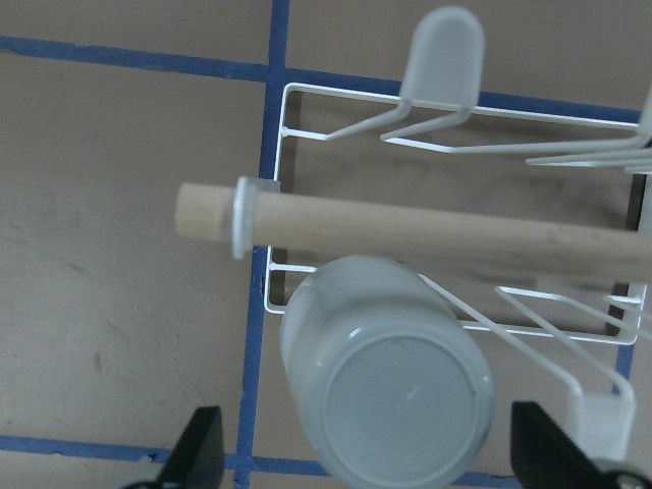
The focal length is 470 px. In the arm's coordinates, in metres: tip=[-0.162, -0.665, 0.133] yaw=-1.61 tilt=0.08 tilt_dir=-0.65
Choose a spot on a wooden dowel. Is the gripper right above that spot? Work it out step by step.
Wooden dowel: pixel (427, 228)
Where the gripper would land: (362, 415)
Offset right in the image ≈ 0.011 m
Offset up in the image ≈ 0.062 m
Image right, in the arm's axes = (cos(yaw), sin(yaw)) = (cos(-1.61), sin(-1.61)) = (-0.039, -0.999)
Image up, in the arm's axes = (-sin(yaw), cos(yaw)) = (0.999, -0.039)
Move = offset right · image right + offset up · image up = 0.011 · (-0.039, -0.999) + 0.062 · (0.999, -0.039) = (0.062, -0.013) m
Goal = tip + move = (-0.162, -0.665) + (0.062, -0.013) = (-0.100, -0.678) m
Distance to move = √(0.062² + (-0.013)²) = 0.063 m
Lined up (within 0.02 m)? 0.063 ≥ 0.02, so no
